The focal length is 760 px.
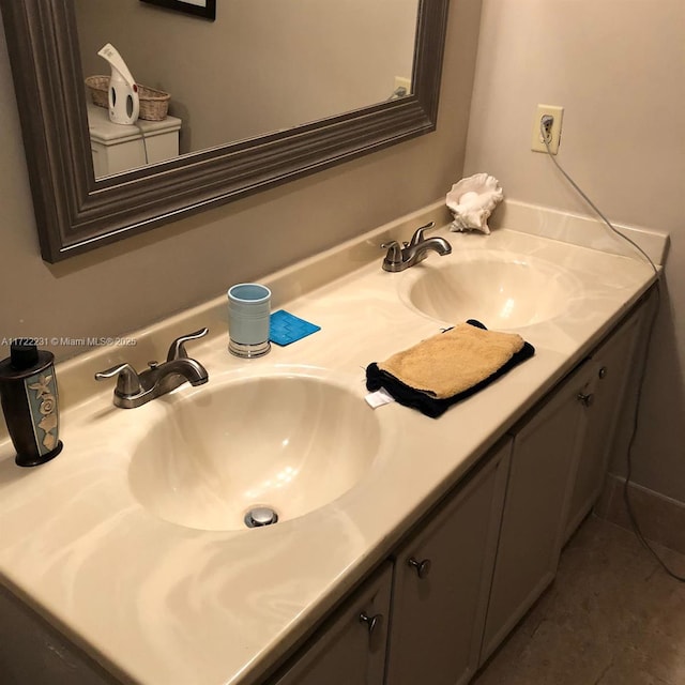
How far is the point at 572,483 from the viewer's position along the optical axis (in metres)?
1.77

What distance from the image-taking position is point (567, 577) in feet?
6.61

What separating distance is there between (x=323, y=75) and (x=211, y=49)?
0.31 m

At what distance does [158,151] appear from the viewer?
1207mm

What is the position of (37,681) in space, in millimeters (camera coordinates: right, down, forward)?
(-408, 454, 1021)

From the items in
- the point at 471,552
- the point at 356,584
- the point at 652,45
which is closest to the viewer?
the point at 356,584

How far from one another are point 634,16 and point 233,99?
3.10 feet

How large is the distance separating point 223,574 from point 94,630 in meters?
0.15

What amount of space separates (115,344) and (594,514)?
61.4 inches

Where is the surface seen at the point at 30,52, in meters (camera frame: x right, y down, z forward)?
(-0.40, -0.37, 0.97)

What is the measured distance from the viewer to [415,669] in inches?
51.7

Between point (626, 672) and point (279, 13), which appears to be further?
point (626, 672)

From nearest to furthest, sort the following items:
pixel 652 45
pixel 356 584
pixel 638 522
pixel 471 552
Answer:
pixel 356 584 → pixel 471 552 → pixel 652 45 → pixel 638 522

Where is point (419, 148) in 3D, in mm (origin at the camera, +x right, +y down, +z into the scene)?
(186, -471, 1849)

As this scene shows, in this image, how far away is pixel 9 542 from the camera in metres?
0.94

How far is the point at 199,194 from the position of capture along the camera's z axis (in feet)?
4.22

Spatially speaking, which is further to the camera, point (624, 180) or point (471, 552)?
point (624, 180)

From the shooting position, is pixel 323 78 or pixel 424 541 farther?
pixel 323 78

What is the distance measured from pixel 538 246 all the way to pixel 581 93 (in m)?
0.37

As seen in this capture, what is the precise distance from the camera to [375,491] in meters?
1.04

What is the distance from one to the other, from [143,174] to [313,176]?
45 centimetres

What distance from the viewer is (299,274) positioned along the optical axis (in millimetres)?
1563

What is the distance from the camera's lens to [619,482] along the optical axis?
83.4 inches
